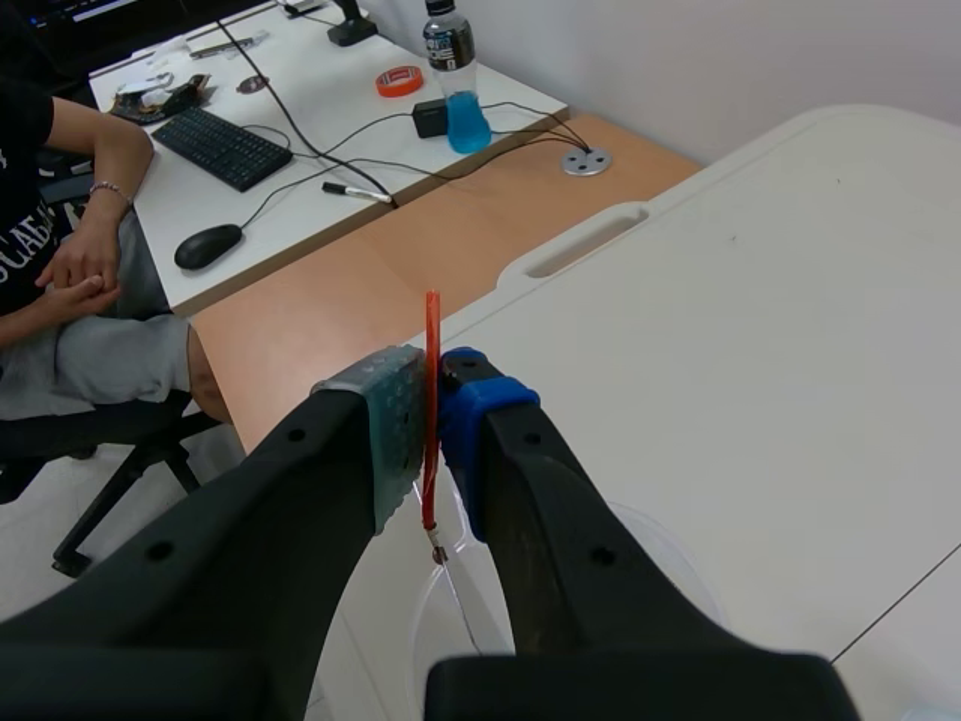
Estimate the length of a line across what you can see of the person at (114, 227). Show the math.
Real size ≈ 53.7 cm
Edges: (114, 117), (114, 403)
Size in pixels = 403 − 117 = 286 px
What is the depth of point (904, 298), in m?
0.339
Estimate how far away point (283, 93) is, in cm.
122.1
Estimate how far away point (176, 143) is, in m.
1.126
